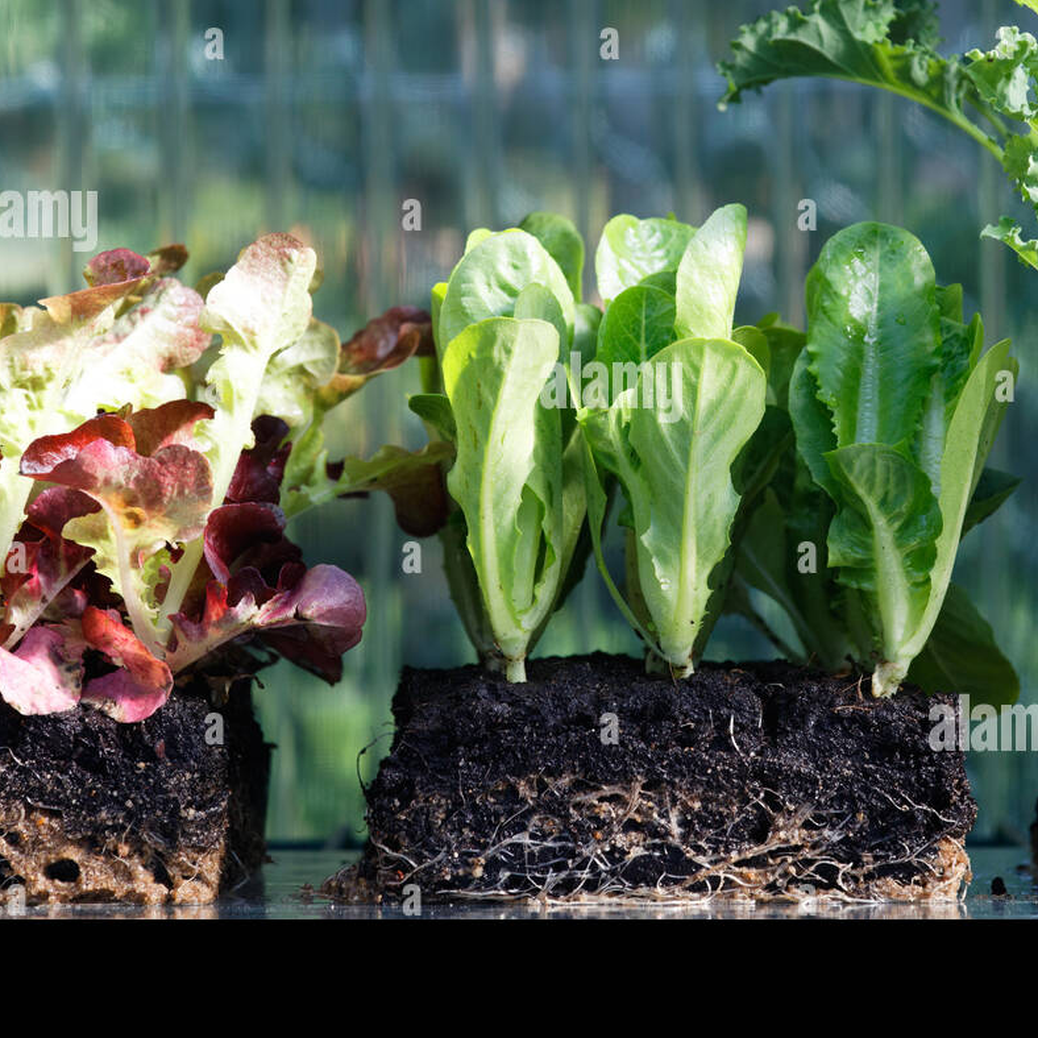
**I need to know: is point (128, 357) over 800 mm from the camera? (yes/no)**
no

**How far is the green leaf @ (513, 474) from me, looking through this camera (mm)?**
roughly 409 mm

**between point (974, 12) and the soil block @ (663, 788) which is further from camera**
point (974, 12)

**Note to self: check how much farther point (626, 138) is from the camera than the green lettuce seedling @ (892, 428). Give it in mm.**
roughly 105 mm

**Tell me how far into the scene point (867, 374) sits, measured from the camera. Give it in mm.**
roughly 420 mm

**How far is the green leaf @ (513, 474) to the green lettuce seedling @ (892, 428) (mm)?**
roughly 74 mm

